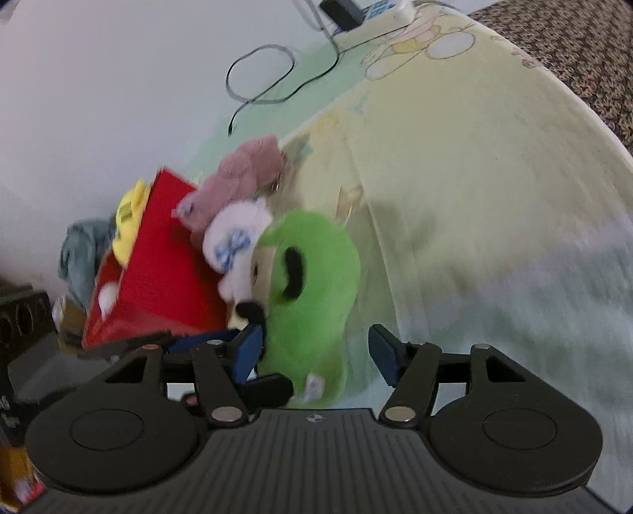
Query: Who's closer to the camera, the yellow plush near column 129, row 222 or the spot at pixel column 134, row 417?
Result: The spot at pixel column 134, row 417.
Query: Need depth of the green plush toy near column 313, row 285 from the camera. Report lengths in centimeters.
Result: 13.2 centimeters.
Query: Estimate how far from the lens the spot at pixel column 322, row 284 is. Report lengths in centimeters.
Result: 13.2 centimeters.
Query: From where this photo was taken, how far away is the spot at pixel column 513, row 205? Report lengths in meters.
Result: 0.155 meters.
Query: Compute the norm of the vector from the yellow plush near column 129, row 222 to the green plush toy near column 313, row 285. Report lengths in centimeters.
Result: 25.9 centimeters.
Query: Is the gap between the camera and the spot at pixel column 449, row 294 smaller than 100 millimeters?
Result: No.
